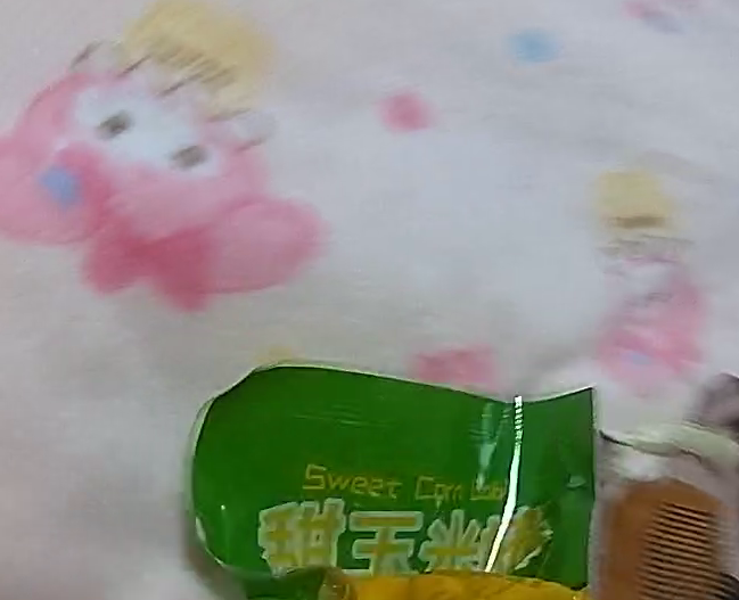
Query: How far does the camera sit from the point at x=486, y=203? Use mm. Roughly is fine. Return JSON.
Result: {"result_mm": 203}
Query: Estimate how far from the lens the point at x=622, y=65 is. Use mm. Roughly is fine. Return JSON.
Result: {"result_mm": 270}
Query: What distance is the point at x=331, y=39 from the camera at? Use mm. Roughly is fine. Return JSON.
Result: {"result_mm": 192}
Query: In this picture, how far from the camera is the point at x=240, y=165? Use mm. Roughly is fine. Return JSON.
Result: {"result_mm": 158}
